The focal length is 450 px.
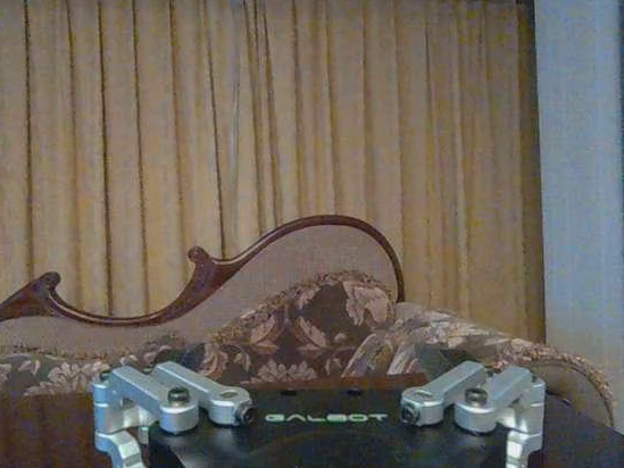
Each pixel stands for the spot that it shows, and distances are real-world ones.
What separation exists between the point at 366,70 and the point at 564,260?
4.286ft

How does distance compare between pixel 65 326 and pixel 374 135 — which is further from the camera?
pixel 374 135

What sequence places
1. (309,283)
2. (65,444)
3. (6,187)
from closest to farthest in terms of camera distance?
1. (65,444)
2. (309,283)
3. (6,187)

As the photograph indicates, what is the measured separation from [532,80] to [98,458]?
266.4cm

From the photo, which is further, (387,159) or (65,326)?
(387,159)

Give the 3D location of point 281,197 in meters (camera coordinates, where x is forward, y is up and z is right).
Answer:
(2.249, 0.185, -0.156)

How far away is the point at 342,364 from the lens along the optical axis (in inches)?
55.27

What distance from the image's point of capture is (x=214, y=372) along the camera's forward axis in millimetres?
1369

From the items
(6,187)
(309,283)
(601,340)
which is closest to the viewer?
(309,283)

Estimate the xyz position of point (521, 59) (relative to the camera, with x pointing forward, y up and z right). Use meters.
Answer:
(2.436, 0.927, 1.109)

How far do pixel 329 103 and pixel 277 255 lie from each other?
3.257 ft

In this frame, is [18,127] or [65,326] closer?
[65,326]

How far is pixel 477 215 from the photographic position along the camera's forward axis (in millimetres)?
2393

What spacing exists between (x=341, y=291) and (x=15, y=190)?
5.481ft

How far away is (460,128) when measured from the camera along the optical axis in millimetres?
2392

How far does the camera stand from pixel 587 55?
1.743 meters

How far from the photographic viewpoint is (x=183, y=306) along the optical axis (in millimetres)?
1664

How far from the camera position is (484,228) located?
2399 millimetres

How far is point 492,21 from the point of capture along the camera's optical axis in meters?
2.443

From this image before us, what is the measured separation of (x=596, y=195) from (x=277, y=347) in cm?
130.8

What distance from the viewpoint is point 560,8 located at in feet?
6.175

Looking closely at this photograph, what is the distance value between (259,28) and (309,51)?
0.906 ft

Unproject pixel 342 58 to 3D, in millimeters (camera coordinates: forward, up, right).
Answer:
(2324, 904, 156)
